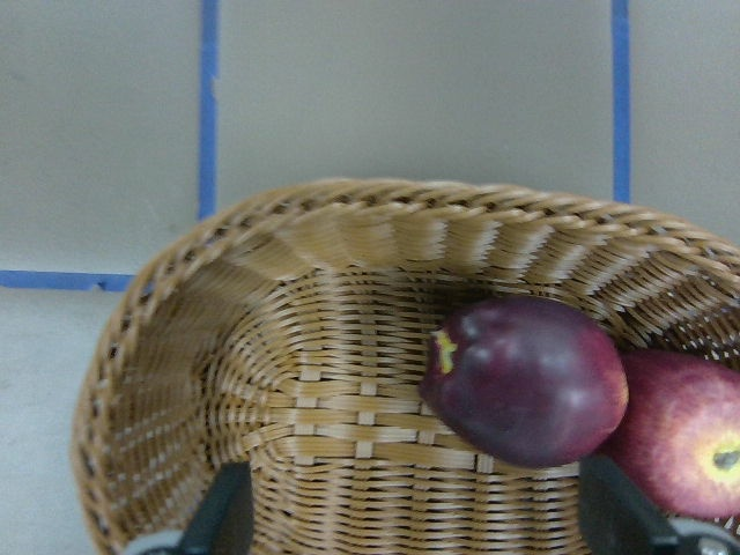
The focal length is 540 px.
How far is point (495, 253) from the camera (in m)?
0.266
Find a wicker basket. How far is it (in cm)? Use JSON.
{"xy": [266, 343], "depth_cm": 28.7}
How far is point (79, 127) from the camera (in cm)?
30.0
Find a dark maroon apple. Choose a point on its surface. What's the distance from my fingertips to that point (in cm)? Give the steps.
Where the fingertips would meet: at (412, 472), depth ≈ 16.0 cm
Dark maroon apple: at (525, 375), depth ≈ 22.2 cm
Ahead = object depth - fingertip depth = 22.2 - 16.0 = 6.2 cm
Right of the fingertips ≈ 5.1 cm
Down from the fingertips ≈ -1.8 cm
Total distance = √(ahead² + right² + down²) = √(6.2² + 5.1² + (-1.8)²) = 8.2 cm
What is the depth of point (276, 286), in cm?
28.3
